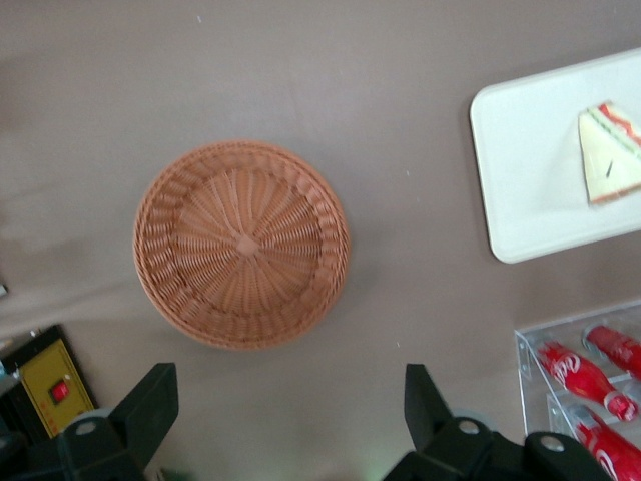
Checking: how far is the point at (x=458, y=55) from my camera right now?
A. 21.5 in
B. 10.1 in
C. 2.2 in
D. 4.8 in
A
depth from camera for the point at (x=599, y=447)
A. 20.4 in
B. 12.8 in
A
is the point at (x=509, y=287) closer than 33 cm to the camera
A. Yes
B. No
B
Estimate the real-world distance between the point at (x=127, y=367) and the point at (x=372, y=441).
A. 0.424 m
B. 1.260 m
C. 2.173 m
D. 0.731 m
A
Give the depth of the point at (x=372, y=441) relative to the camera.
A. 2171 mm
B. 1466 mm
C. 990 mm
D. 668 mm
D
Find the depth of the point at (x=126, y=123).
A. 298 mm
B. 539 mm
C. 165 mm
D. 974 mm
B
